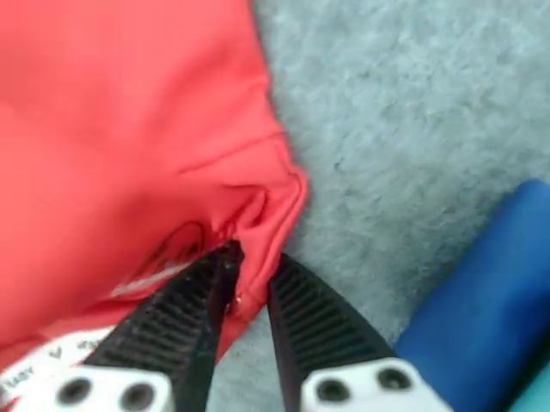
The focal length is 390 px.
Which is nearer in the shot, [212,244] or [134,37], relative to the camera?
[134,37]

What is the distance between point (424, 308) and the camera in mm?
119

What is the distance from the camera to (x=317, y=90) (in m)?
0.100

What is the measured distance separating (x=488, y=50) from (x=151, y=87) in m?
0.084

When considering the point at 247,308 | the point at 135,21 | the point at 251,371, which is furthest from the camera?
the point at 251,371

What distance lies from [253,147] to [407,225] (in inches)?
2.01

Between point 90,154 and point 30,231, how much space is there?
2.7cm

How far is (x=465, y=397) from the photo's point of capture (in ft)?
0.365

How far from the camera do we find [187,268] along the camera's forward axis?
11.0 cm

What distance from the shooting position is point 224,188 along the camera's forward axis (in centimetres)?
10.8

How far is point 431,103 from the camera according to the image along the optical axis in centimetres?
10.1

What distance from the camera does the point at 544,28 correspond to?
9.4 cm

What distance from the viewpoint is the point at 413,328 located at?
0.395ft

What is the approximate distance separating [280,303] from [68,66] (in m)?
0.081

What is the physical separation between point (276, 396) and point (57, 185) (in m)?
0.102

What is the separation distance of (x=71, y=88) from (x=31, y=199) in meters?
0.032

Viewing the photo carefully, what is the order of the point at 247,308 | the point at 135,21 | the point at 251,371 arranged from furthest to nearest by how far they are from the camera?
the point at 251,371, the point at 247,308, the point at 135,21

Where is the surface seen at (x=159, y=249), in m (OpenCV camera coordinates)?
(-0.033, 0.014, 0.117)

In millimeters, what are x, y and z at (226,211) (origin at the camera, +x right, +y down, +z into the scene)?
(-13, 3, 113)

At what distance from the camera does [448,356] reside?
11.0 centimetres

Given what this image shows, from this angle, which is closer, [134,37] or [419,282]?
[134,37]

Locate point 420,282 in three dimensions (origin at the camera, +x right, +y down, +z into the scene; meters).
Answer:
(0.047, 0.025, 0.123)

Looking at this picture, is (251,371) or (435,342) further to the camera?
(251,371)
